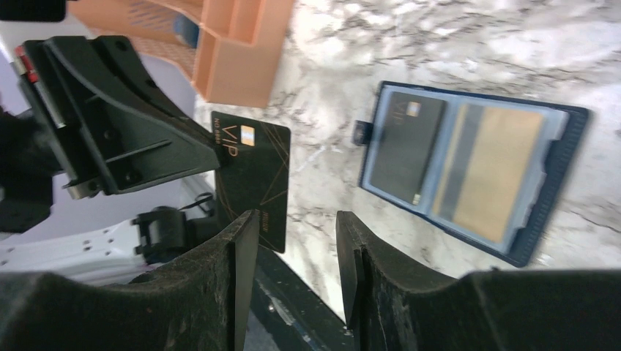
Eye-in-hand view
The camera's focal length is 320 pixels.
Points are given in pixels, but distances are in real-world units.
Any idea how far the point at x=490, y=23 is from the point at x=110, y=152? -> 10.6in
depth from camera for the point at x=110, y=152 -> 8.0in
How far from the point at x=167, y=31 is the point at x=136, y=20? -> 2.1in
